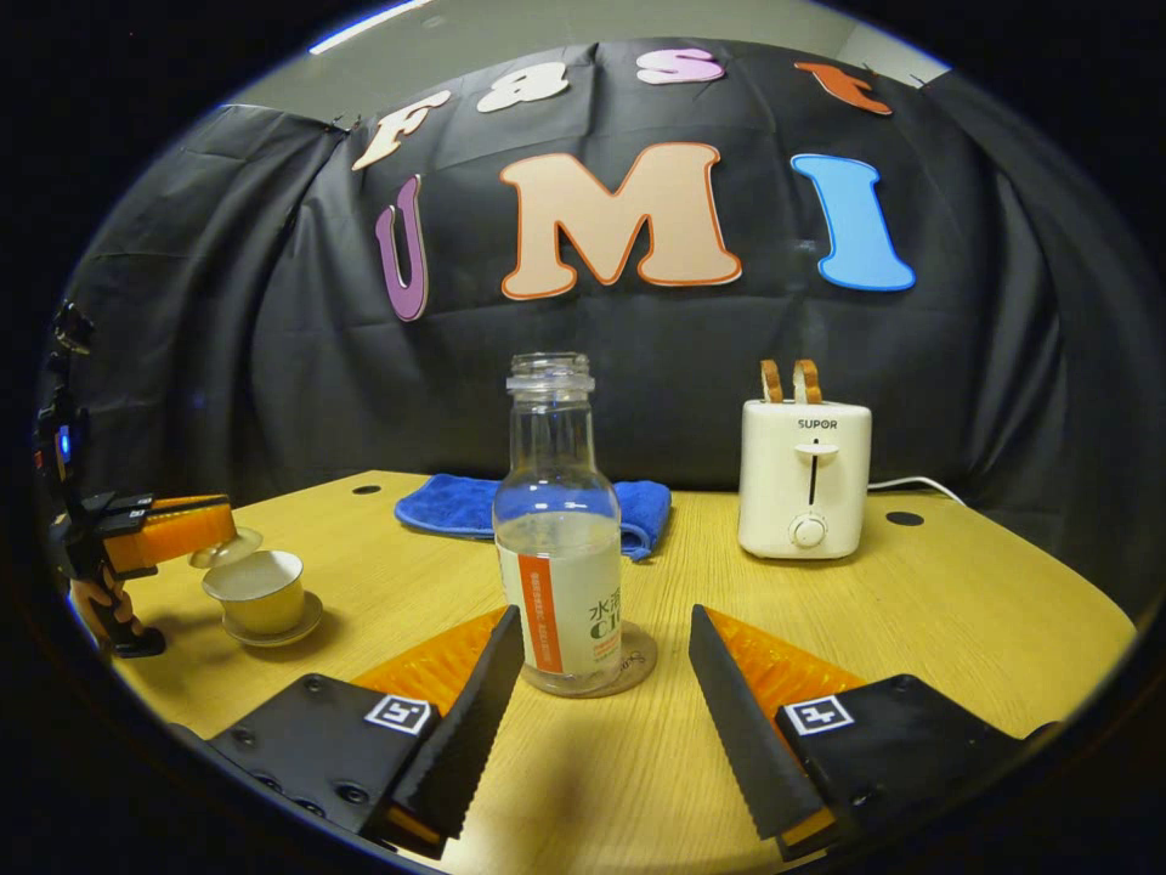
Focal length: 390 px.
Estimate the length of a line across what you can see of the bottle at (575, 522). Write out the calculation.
Actual size ≈ 5.7 cm
Edges: (494, 539), (621, 513)
Size in the image = √((621 − 494)² + (539 − 513)²) = 130 px
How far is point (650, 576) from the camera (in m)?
0.335
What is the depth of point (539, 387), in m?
0.160
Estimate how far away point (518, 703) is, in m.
0.166
